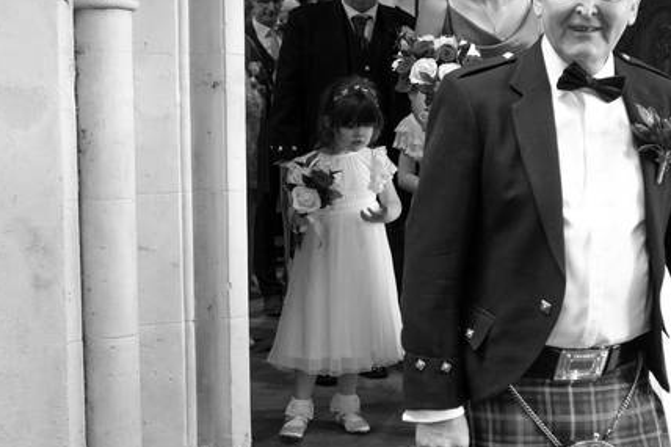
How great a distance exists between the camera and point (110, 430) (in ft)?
11.3

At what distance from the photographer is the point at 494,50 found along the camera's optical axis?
14.3 feet

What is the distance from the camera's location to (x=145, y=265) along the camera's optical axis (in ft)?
11.6

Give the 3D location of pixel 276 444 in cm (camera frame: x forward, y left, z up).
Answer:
(470, 22, -85)

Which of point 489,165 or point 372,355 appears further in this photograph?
point 372,355

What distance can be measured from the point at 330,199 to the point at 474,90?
2401 mm

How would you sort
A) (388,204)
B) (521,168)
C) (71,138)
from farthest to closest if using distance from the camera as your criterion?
(388,204)
(71,138)
(521,168)

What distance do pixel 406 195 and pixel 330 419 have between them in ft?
3.29

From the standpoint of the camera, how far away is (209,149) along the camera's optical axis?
12.1ft

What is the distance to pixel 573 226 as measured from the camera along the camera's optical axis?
2325 millimetres

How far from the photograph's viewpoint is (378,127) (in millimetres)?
4800

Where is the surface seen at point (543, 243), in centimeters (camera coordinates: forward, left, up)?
(229, -40, -4)

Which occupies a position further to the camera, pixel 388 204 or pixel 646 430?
pixel 388 204

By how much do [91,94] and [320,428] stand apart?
6.71 ft

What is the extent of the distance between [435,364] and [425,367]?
0.7 inches

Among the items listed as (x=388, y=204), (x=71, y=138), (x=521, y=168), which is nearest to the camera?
(x=521, y=168)

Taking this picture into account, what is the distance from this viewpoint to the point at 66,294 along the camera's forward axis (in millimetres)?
3322

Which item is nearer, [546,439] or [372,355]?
[546,439]

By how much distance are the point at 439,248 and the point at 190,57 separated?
1.58 metres

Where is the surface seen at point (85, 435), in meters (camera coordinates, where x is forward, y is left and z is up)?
(3.43, 0.69, -0.59)

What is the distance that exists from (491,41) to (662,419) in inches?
81.2

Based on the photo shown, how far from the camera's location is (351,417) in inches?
190

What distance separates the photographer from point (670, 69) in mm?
5125
